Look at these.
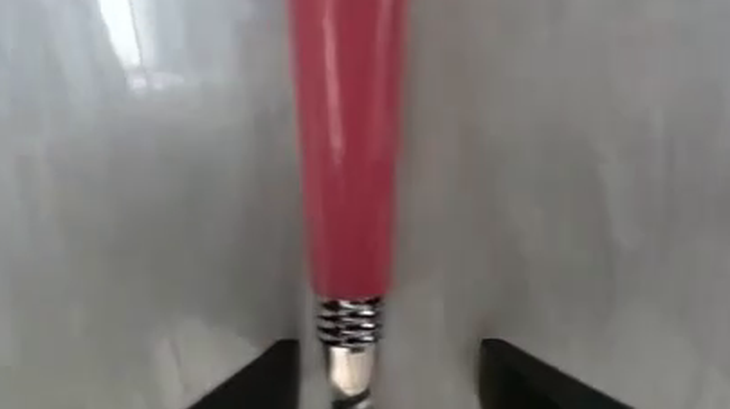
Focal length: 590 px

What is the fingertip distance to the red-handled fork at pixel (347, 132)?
4.6 centimeters
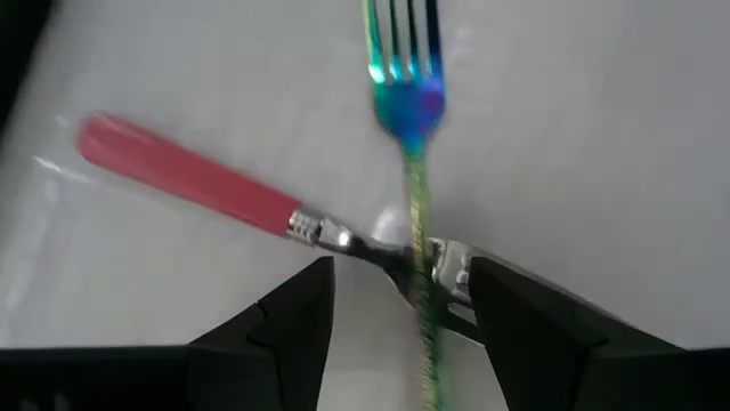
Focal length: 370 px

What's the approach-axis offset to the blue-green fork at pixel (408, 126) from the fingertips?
5.1 centimeters
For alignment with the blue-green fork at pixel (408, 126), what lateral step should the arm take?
0.6 centimeters to the right
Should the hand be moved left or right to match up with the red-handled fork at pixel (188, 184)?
Left
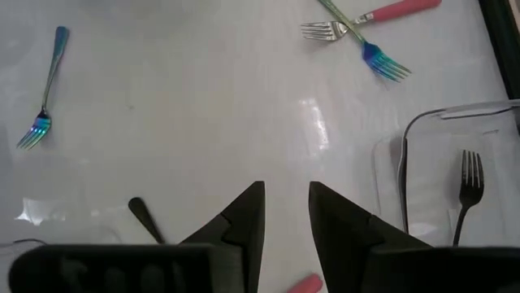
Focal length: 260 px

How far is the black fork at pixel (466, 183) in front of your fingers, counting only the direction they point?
19.3 centimeters
